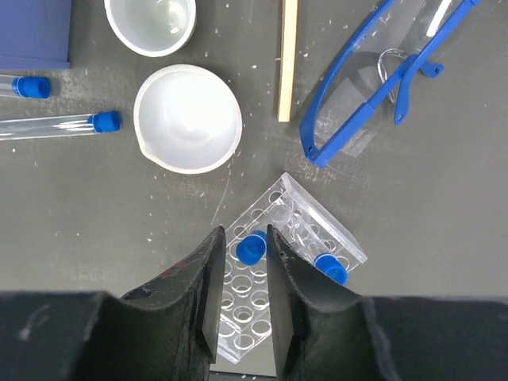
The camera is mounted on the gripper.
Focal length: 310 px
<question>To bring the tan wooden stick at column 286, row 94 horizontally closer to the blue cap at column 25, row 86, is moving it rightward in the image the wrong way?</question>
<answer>yes</answer>
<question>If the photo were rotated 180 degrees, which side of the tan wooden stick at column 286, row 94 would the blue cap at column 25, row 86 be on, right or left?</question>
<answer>right</answer>
